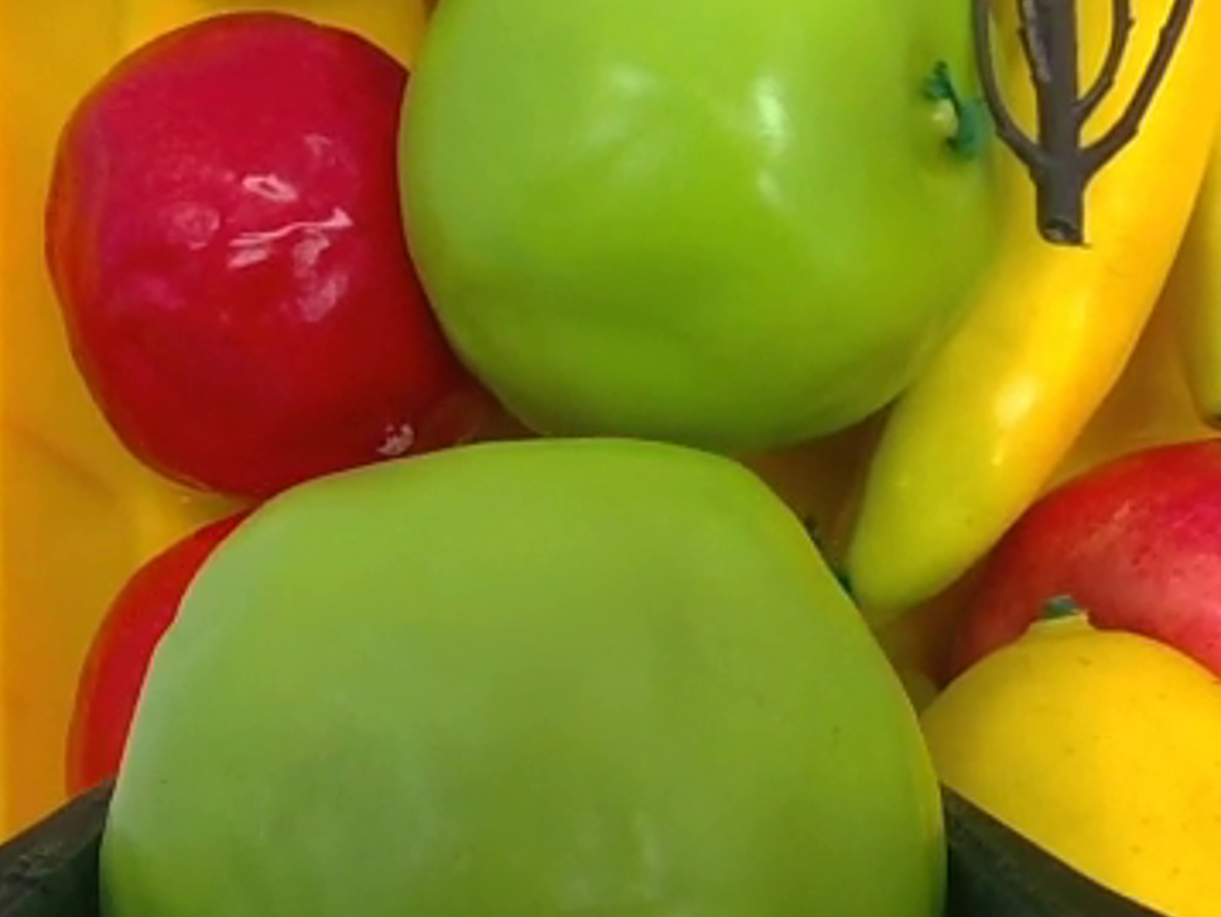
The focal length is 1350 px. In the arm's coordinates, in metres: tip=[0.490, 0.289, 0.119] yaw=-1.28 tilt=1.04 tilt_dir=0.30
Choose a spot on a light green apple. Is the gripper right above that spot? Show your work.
Light green apple: at (521, 829)
Spot straight below the gripper: (525, 810)
Error right in the image ~ 0.001 m
Error up in the image ~ -0.004 m
Image right, in the arm's axes = (cos(yaw), sin(yaw)) = (cos(-1.28), sin(-1.28)) = (0.287, -0.958)
Image up, in the arm's axes = (-sin(yaw), cos(yaw)) = (0.958, 0.287)
Move = error right * image right + error up * image up = 0.001 * (0.287, -0.958) + (-0.004) * (0.958, 0.287) = (-0.004, -0.002) m
Goal = tip + move = (0.490, 0.289) + (-0.004, -0.002) = (0.486, 0.287) m
Distance to move = sqrt((-0.004)**2 + (-0.002)**2) = 0.004 m
Lined up (within 0.02 m)? 0.004 < 0.02, so yes
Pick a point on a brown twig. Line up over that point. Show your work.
Brown twig: at (1061, 59)
Spot straight below the gripper: (525, 810)
Error right in the image ~ 0.063 m
Error up in the image ~ 0.090 m
Image right, in the arm's axes = (cos(yaw), sin(yaw)) = (cos(-1.28), sin(-1.28)) = (0.287, -0.958)
Image up, in the arm's axes = (-sin(yaw), cos(yaw)) = (0.958, 0.287)
Move = error right * image right + error up * image up = 0.063 * (0.287, -0.958) + 0.090 * (0.958, 0.287) = (0.104, -0.035) m
Goal = tip + move = (0.490, 0.289) + (0.104, -0.035) = (0.594, 0.254) m
Distance to move = sqrt(0.104**2 + (-0.035)**2) = 0.110 m
Lined up before the move (within 0.02 m)? 0.110 >= 0.02, so no
